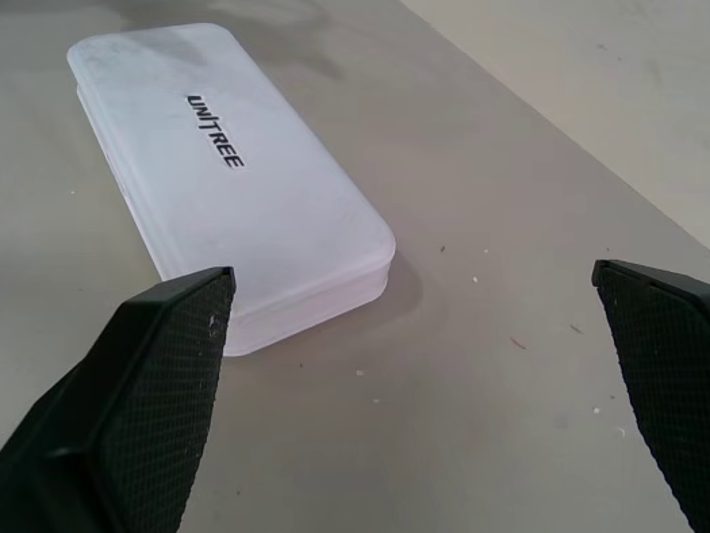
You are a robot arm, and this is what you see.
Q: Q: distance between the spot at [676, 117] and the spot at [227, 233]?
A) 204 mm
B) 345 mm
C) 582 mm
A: B) 345 mm
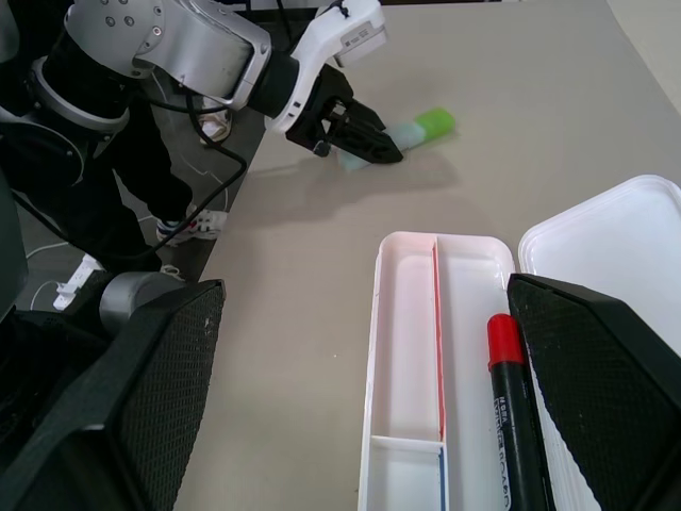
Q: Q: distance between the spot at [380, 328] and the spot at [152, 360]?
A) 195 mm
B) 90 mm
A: A) 195 mm
